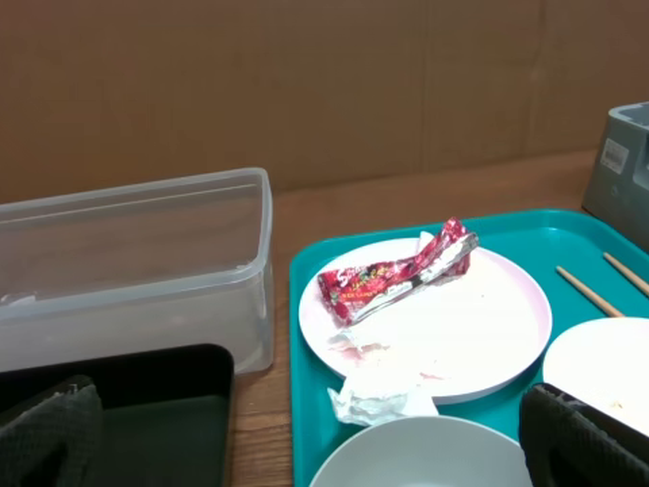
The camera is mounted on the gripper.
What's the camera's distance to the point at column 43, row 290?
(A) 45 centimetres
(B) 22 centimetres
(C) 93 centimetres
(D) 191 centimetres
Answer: (A)
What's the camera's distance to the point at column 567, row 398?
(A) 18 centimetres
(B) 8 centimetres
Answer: (B)
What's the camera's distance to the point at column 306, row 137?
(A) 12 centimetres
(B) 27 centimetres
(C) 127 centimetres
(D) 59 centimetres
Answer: (D)
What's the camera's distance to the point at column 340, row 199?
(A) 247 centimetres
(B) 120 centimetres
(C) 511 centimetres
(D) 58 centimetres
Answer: (D)
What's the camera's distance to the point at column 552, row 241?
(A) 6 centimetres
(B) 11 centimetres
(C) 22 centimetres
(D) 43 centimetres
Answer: (D)
